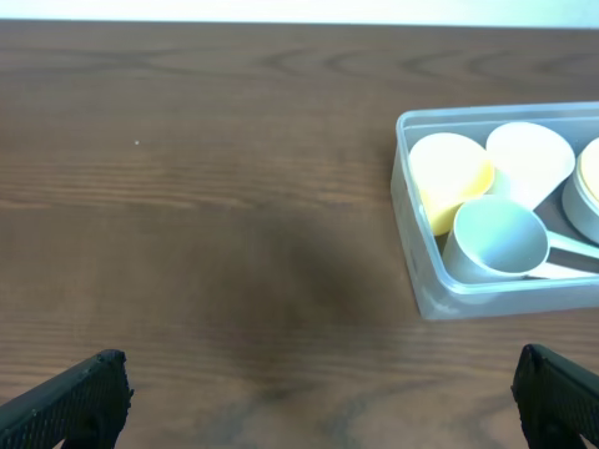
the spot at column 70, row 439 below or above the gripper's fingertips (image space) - below
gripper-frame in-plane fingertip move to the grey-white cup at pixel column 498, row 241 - 6.5 inches right, 4.0 inches down
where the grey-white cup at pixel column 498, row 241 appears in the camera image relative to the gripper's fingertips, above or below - above
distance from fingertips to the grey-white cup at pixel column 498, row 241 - 12.5 inches
